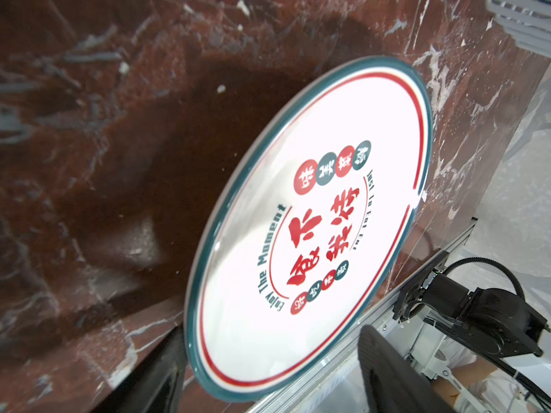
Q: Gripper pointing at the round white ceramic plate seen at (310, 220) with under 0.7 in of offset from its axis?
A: no
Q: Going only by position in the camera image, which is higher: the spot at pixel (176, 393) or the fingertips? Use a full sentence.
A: The fingertips are higher in the camera image.
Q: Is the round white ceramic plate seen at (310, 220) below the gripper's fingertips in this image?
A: No.
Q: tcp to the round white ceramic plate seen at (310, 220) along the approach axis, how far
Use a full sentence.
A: Moving straight along its axis, the tool tip reaches the level of the round white ceramic plate seen at (310, 220) after 6.2 cm.
